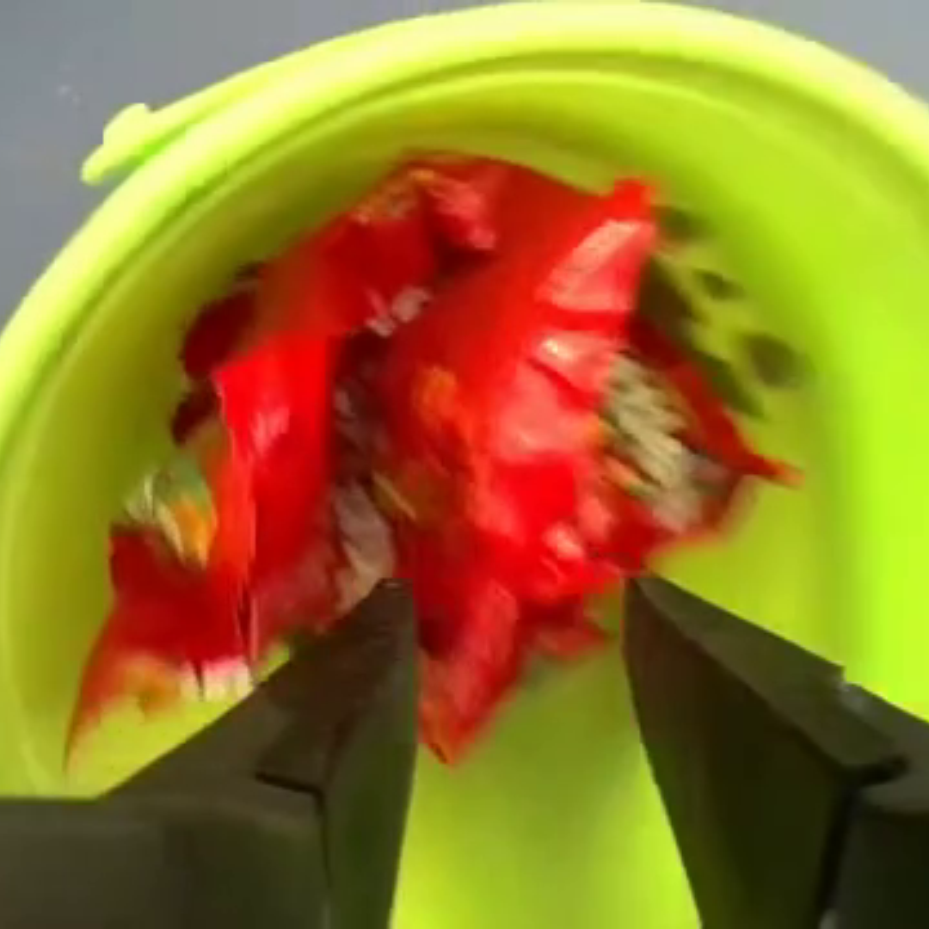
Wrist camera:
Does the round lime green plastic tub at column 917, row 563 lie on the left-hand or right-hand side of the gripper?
right
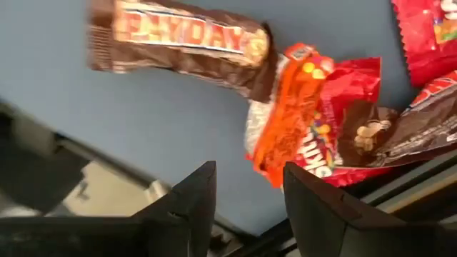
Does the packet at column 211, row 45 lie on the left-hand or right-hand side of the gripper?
left
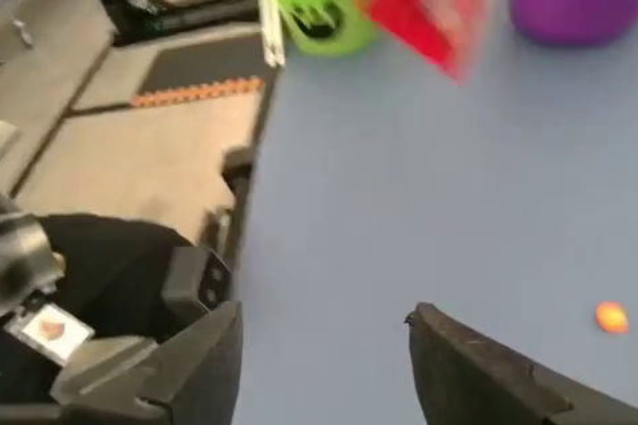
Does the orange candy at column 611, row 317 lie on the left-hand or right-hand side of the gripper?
right
